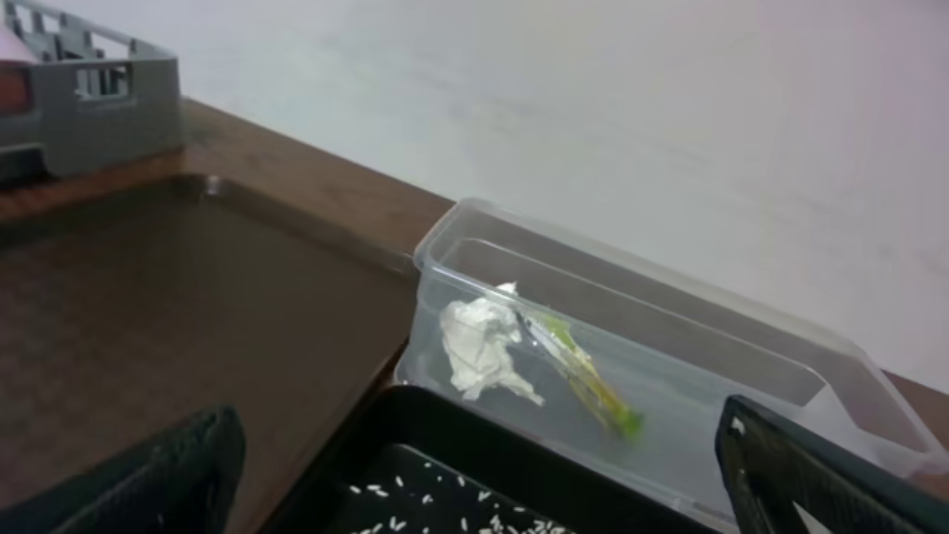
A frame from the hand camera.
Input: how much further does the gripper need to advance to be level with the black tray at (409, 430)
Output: 149mm.
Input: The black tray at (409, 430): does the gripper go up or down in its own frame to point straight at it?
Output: Down.
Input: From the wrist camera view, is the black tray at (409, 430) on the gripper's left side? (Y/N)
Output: Y.
